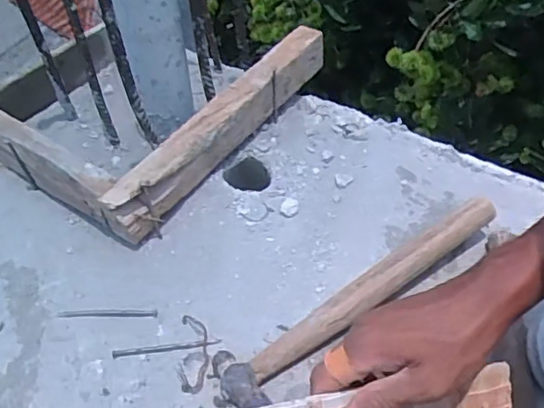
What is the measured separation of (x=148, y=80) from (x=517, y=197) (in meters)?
0.45

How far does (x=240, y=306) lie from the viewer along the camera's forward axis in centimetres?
61.8

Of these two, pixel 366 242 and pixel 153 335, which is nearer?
pixel 153 335

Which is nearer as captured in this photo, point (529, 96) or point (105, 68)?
point (105, 68)

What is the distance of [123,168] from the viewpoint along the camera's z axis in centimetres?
75.2

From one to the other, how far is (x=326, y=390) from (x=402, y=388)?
0.06m

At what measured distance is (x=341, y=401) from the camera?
418mm

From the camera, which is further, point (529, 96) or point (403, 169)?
point (529, 96)

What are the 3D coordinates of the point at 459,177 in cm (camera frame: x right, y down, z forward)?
(22.6, -3.2, 72.7)

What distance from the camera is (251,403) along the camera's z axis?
0.53 m

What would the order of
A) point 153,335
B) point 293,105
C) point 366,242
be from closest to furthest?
point 153,335 < point 366,242 < point 293,105

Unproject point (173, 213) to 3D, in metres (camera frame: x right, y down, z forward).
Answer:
(-0.115, 0.011, 0.698)

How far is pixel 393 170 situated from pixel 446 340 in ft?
1.22

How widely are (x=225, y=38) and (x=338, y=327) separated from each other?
1922 millimetres

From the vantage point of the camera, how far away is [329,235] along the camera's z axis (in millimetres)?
672

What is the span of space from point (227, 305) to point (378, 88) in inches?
48.95

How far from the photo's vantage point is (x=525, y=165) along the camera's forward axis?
128.7cm

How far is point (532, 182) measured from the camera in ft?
2.34

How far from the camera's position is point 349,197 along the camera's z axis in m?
0.71

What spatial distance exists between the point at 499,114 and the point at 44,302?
113.0cm

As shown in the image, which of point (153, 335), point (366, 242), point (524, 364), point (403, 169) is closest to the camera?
point (524, 364)

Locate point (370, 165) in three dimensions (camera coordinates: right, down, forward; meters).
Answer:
(0.122, -0.048, 0.743)

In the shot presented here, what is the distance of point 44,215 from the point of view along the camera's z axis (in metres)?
0.71
